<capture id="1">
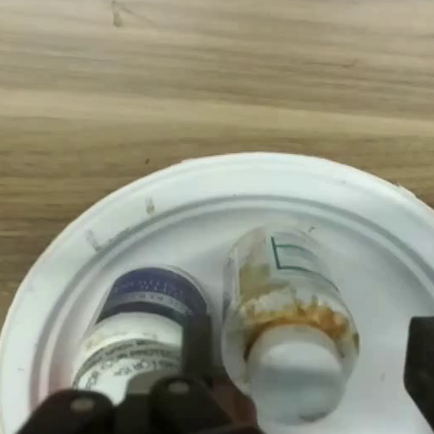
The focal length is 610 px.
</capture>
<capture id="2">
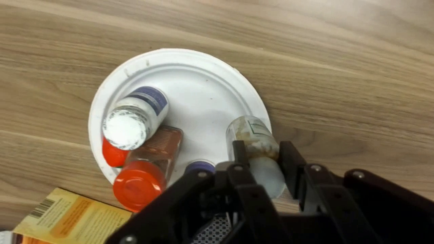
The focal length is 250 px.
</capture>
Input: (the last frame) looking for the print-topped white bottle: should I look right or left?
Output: Left.
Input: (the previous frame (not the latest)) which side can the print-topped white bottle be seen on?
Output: Right.
